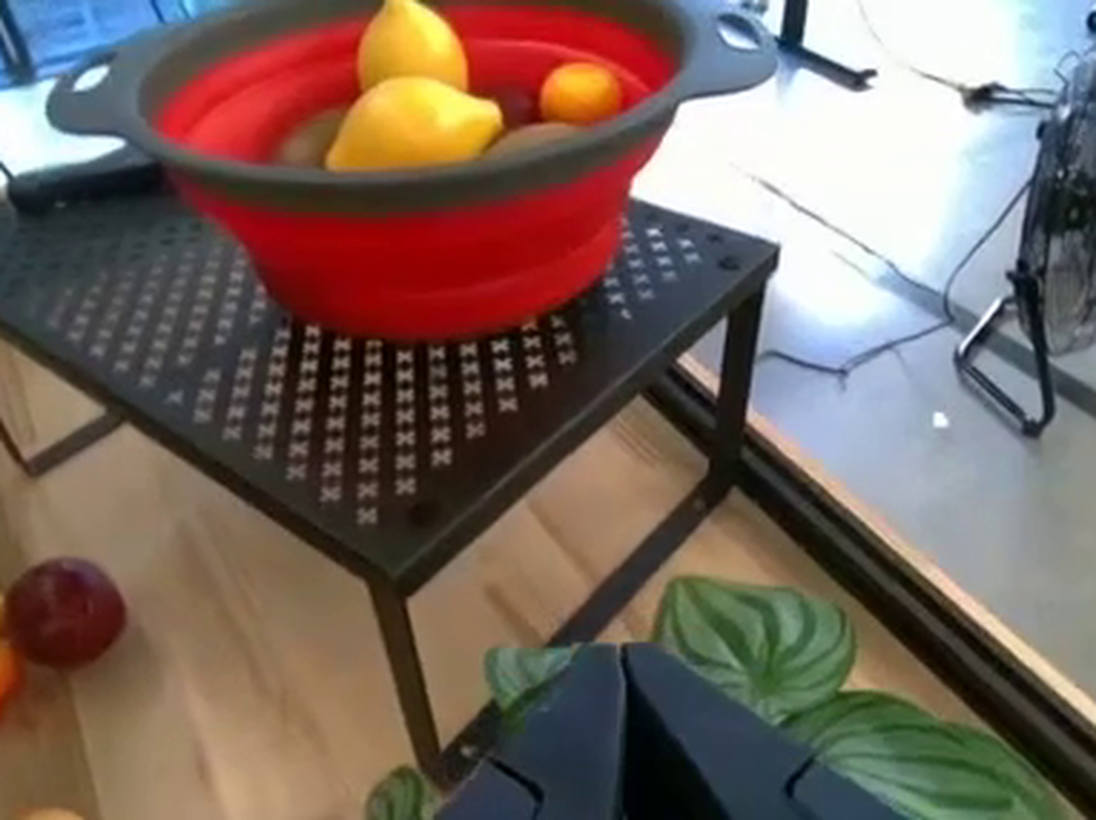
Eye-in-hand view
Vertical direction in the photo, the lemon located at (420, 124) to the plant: down.
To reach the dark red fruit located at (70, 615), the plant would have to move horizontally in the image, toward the left.
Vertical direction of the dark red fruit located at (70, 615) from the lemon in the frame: down
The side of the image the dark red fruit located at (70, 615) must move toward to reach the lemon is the right.
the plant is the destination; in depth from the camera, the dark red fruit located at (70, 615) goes closer
